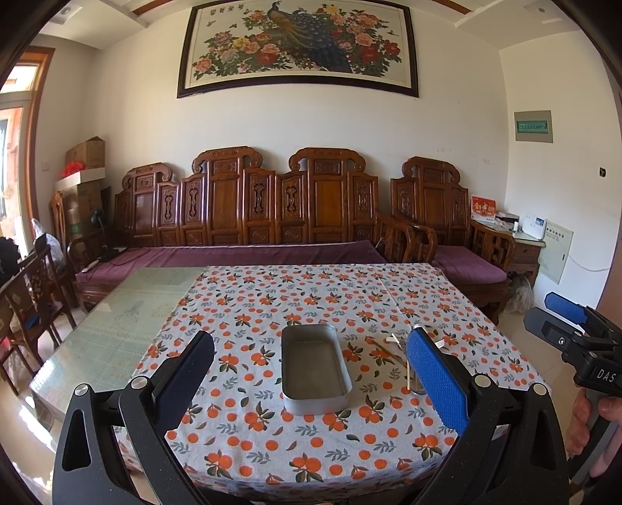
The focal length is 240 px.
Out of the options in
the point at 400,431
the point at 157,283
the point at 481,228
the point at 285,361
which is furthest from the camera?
the point at 481,228

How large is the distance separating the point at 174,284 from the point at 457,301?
1038mm

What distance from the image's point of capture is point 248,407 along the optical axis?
1.241 feet

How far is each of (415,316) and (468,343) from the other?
0.186 m

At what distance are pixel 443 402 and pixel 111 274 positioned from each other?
63.18 inches

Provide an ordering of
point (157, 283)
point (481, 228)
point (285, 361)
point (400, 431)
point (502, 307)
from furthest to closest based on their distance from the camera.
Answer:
point (481, 228) → point (502, 307) → point (157, 283) → point (285, 361) → point (400, 431)

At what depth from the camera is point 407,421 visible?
34.3cm

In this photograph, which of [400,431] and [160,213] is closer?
[400,431]

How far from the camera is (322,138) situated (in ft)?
4.901

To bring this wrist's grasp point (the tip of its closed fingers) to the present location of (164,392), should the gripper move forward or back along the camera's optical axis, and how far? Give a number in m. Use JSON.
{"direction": "back", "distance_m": 0.066}

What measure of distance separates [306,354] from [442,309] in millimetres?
468

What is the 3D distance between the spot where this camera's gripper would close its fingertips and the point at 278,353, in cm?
43.5

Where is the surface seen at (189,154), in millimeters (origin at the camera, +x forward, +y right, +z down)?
(1477, -902, -814)

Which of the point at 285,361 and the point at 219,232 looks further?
the point at 219,232

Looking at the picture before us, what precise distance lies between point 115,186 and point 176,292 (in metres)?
1.634

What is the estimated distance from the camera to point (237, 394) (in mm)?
407

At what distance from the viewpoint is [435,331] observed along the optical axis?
1.903 feet

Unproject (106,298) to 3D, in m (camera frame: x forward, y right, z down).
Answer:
(0.677, -0.799, 0.133)

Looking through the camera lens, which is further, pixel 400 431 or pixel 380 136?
pixel 380 136

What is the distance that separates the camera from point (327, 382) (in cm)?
44.5

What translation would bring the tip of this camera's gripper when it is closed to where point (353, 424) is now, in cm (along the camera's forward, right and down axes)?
(21.9, 7.7, 24.8)

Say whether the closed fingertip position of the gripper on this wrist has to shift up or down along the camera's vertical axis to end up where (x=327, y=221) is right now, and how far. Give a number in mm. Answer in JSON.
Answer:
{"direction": "up", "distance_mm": 325}

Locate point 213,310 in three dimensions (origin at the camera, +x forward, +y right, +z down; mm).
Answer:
(668, -292, 140)

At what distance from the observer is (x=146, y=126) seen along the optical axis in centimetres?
134.1

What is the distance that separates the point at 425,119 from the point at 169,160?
6.506ft

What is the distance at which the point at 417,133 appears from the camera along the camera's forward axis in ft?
4.836

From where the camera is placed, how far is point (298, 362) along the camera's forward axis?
49.6 centimetres
